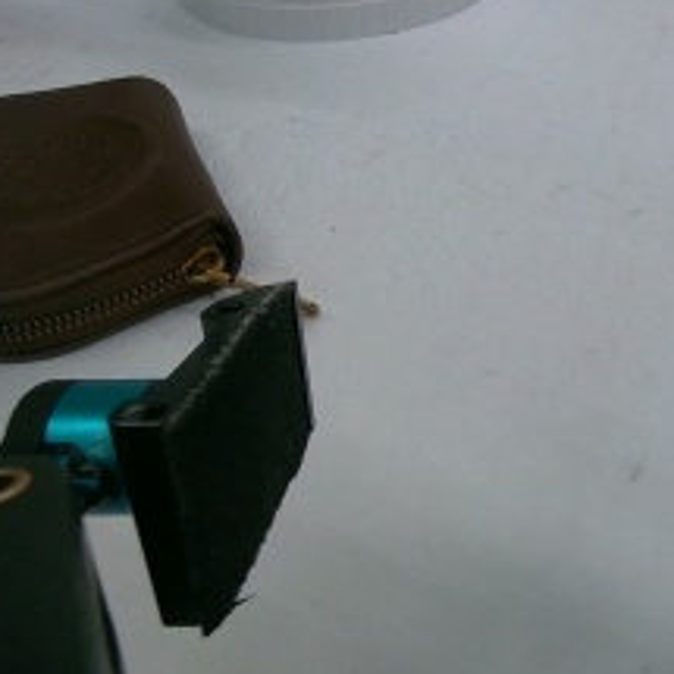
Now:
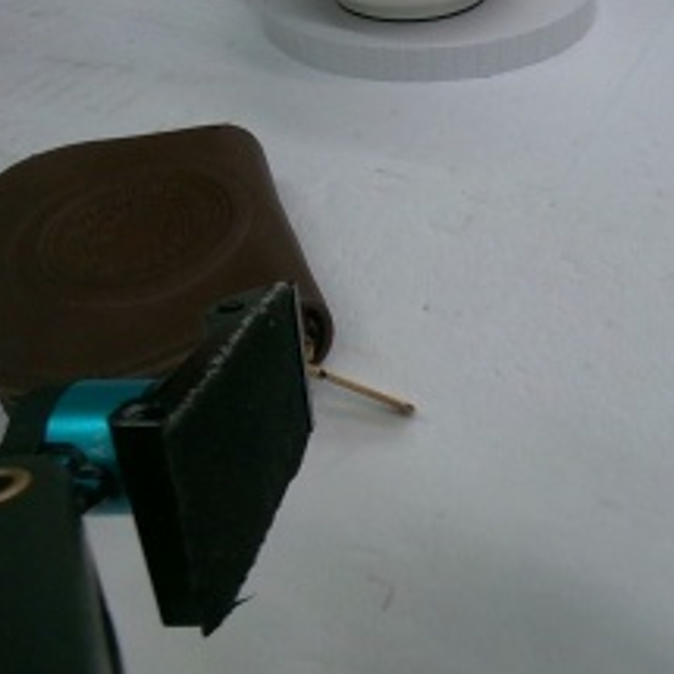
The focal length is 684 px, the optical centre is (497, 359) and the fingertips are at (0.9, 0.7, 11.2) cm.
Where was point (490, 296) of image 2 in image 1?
[391, 216]
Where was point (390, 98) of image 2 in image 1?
[303, 57]
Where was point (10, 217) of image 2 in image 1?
out of view
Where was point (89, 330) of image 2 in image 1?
[11, 248]
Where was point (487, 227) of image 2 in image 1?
[390, 160]
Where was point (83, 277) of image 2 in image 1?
[3, 205]
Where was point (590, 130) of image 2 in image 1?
[489, 74]
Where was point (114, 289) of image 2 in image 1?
[33, 214]
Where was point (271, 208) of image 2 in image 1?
[183, 147]
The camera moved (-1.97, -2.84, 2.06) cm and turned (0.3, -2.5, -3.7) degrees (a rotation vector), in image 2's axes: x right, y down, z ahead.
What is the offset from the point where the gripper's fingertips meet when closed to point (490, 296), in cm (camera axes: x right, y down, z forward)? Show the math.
Match in image 1: (391, 216)
Lens distortion: small
Corrected for the turn = (391, 216) rotated by (-0.3, 2.5, 3.7) degrees = (431, 215)
Disparity in y = 215 - 296 = -81 px
Pixels from centre = 215 - 359 = -144 px
Depth = (focal length * move down - pixels from centre * move ahead) / disparity = (684 * (-2.84) - (-144) * 2.06) / (-81) = (-1942.56 - (-296.64)) / (-81) = -1645.92 / (-81) = 20.3 cm
Right of the camera = (x - centre x) * depth / focal length = (490 - 497) * 20.3 / 684 = -0.2 cm
Down from the camera = (y - centre y) * depth / focal length = (296 - 359) * 20.3 / 684 = -1.9 cm
Offset = (right, down, depth) - fingertips = (-0.2, -1.9, 20.3) - (0.9, 0.7, 11.2) = (-1.1, -2.6, 9.1) cm
Between the fingers? no
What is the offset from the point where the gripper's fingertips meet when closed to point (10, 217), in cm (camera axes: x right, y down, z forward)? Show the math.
Match in image 1: out of view, so can't triangulate
Depth ≈ 18.2 cm
Right of the camera = (x - centre x) * depth / focal length = (10 - 497) * 18.2 / 684 = -13.0 cm
Down from the camera = (y - centre y) * depth / focal length = (217 - 359) * 18.2 / 684 = -3.8 cm
Offset = (right, down, depth) - fingertips = (-13.0, -3.8, 18.2) - (0.9, 0.7, 11.2) = (-13.9, -4.5, 7.0) cm
Between the fingers? no
